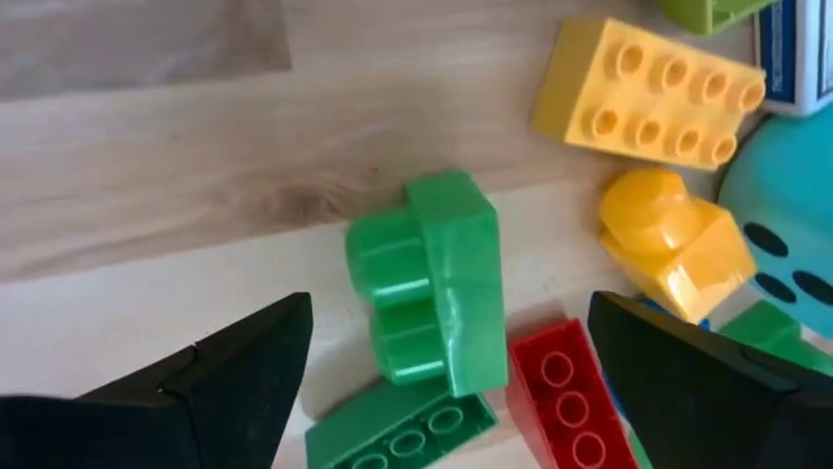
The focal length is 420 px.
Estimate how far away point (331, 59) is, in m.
0.106
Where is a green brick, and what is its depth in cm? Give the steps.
Pixel: (400, 425)
Endpoints: (313, 426), (495, 422)
Span in the image = √((495 - 313)² + (426 - 422)²) = 182 px
Actual span ≈ 6.9 cm
Depth = focal length × actual span / span in the image = 420 × 6.9 / 182 = 15.9 cm
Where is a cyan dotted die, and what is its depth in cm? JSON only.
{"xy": [776, 193], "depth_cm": 14.2}
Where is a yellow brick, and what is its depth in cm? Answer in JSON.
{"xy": [643, 98], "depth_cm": 11.7}
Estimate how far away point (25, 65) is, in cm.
8.9
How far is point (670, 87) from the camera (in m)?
0.114
